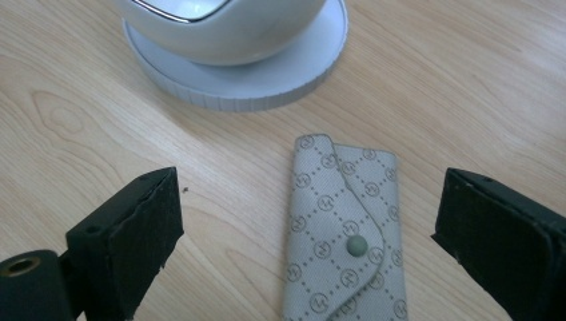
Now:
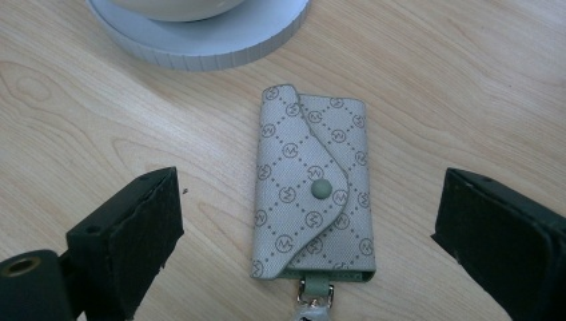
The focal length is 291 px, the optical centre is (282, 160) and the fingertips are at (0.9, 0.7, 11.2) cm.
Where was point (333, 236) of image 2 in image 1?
[367, 296]
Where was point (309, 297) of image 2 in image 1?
out of view
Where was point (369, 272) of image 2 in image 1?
out of view
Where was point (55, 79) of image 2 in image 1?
[88, 111]
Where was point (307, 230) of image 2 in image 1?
[343, 289]
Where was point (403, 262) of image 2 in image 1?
out of view
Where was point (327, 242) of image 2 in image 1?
[362, 303]
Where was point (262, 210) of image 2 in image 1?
[296, 265]
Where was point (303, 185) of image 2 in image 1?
[338, 240]
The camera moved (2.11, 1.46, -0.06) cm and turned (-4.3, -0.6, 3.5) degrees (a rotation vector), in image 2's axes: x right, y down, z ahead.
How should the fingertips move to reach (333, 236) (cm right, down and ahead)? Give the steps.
Match in image 1: (367, 296)
Lens distortion: small
With the camera's turn undone = (367, 296) rotated by (4.3, 0.6, -3.5) degrees = (375, 265)
Disparity in x = 375 − 333 = 42 px
Pixels from centre = 375 − 282 = 93 px
Depth = (focal length × move right − pixels from centre × move ahead) / disparity = (291 × 2.11 − 93 × (-0.06)) / 42 = (614.01 − (-5.58)) / 42 = 619.59 / 42 = 14.8 cm
Right of the camera = (x − centre x) × depth / focal length = (333 − 282) × 14.8 / 291 = 2.6 cm
Down from the camera = (y − centre y) × depth / focal length = (236 − 160) × 14.8 / 291 = 3.9 cm
Offset = (right, down, depth) − fingertips = (2.6, 3.9, 14.8) − (0.9, 0.7, 11.2) = (1.7, 3.2, 3.6) cm
Is that point where the fingertips would close? no
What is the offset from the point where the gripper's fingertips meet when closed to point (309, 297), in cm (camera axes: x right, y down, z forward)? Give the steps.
Match in image 1: out of view, so can't triangulate
Depth ≈ 14.6 cm
Right of the camera = (x − centre x) × depth / focal length = (309 − 282) × 14.6 / 291 = 1.4 cm
Down from the camera = (y − centre y) × depth / focal length = (297 − 160) × 14.6 / 291 = 6.9 cm
Offset = (right, down, depth) − fingertips = (1.4, 6.9, 14.6) − (0.9, 0.7, 11.2) = (0.5, 6.2, 3.4) cm
Is that point where the fingertips would close? no
